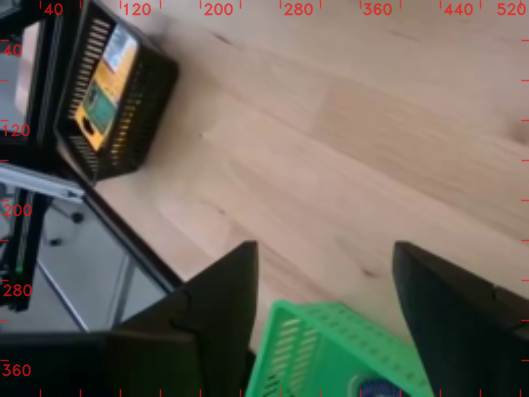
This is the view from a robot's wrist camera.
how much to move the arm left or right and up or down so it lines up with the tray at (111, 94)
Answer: Adjust 193 mm to the left and 26 mm up.
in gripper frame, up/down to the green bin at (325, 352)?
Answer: 145 mm down.
